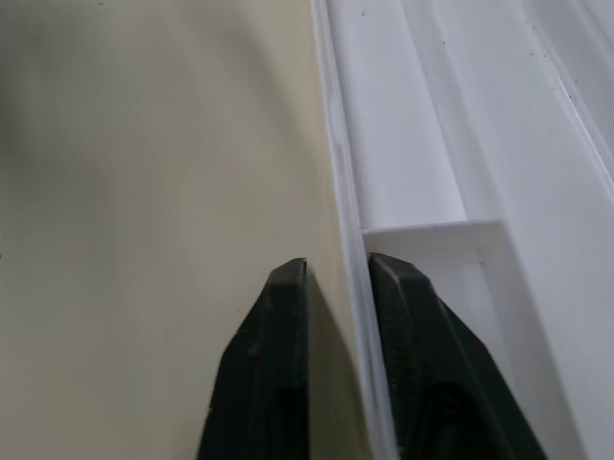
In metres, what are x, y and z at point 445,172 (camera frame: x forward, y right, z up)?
(0.115, 0.044, 0.018)

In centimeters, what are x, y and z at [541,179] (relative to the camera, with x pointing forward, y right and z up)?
(11.0, 7.0, 1.5)

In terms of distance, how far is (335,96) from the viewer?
0.405 ft

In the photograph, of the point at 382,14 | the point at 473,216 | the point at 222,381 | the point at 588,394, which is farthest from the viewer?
the point at 382,14

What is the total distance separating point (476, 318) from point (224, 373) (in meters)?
0.065

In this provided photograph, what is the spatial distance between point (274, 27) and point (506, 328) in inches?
4.98

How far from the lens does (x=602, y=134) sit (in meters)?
0.114

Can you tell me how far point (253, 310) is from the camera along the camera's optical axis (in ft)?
0.242

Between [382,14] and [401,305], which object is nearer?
[401,305]

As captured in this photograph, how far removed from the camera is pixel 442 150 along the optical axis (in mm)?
118

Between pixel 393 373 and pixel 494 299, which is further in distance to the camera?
pixel 494 299

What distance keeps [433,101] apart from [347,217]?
0.059 m

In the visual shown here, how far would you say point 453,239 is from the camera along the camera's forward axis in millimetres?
104

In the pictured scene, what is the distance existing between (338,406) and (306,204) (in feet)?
0.174

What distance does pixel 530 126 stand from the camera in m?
0.118

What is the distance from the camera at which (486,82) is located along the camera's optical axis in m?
0.127

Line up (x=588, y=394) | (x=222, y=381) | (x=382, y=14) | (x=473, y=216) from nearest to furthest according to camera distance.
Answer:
(x=222, y=381), (x=588, y=394), (x=473, y=216), (x=382, y=14)

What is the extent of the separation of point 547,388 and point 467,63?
106 mm

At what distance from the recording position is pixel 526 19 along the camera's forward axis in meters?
0.138

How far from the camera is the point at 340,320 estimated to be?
0.304 feet

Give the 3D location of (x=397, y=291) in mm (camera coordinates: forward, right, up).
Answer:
(72, 18, -12)

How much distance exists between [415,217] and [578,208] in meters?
0.046

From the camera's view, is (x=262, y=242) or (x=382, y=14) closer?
(x=262, y=242)
